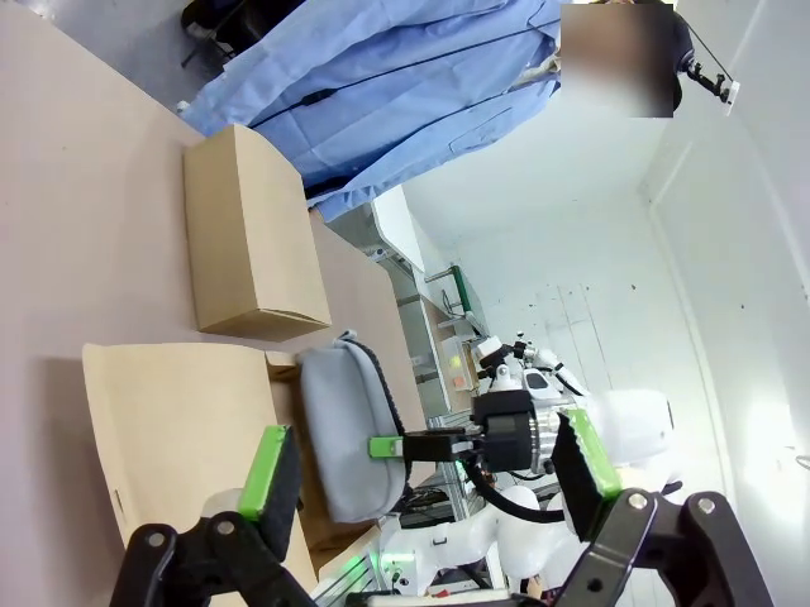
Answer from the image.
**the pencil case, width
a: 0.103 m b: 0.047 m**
a

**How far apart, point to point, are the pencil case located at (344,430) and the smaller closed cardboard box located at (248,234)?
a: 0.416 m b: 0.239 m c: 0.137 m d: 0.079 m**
b

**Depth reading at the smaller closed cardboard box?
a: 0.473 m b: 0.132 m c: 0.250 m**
a

